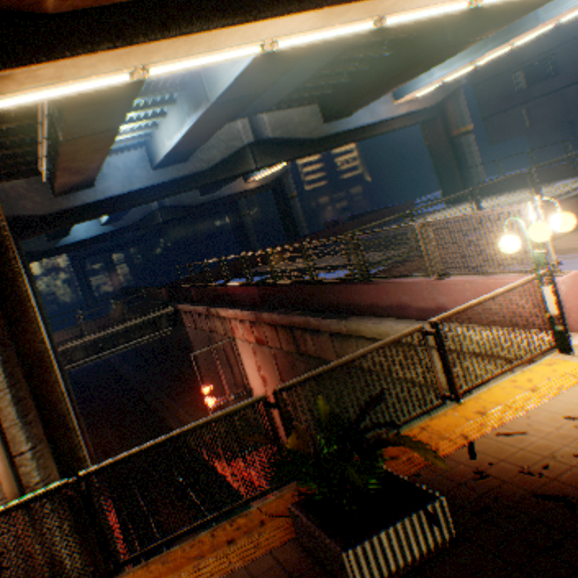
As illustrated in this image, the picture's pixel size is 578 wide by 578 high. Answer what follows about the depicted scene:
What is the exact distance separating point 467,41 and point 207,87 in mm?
12012

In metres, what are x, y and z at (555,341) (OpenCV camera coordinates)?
(3.79, 0.74, 8.41)

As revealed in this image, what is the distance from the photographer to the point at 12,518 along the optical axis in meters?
5.85

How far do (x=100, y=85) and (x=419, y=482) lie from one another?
749cm

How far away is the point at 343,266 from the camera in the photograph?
24.8 meters

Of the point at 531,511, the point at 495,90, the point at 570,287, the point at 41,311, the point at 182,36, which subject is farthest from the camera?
the point at 495,90

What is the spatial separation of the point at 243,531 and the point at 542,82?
46.3m

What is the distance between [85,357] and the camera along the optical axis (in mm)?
30510

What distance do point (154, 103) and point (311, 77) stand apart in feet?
29.8

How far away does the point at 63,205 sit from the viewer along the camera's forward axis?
25488 millimetres

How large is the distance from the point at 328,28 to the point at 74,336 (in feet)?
83.7

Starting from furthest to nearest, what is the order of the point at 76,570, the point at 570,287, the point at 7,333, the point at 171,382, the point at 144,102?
the point at 171,382, the point at 144,102, the point at 570,287, the point at 7,333, the point at 76,570

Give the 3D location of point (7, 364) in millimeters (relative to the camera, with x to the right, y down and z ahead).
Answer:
(-3389, 901, 5863)

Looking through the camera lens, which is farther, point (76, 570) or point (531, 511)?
point (76, 570)

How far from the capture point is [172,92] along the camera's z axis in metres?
19.4

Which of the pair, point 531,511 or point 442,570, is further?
point 531,511

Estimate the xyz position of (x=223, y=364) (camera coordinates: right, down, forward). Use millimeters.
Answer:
(-3456, 3725, 26192)

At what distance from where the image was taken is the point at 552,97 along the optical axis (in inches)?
1713

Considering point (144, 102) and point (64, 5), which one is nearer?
point (64, 5)

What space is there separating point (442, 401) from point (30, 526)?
218 inches

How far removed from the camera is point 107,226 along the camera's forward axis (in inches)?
2015

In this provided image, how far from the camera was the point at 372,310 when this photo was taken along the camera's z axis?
13.5 meters

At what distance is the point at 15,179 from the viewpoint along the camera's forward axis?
85.0ft
